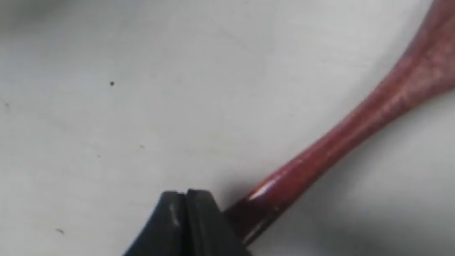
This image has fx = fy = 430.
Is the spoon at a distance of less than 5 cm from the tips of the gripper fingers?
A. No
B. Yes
A.

